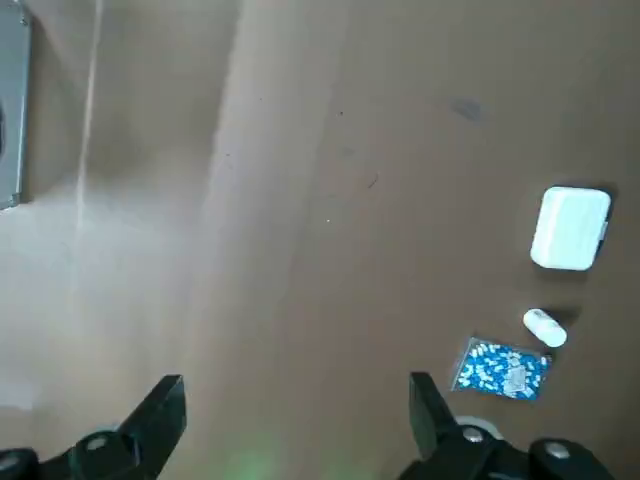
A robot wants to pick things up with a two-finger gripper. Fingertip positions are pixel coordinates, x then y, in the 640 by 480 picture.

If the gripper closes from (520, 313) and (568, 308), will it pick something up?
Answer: No

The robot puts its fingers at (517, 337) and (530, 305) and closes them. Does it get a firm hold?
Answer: No

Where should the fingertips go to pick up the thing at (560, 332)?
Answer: [[529, 339], [557, 313]]

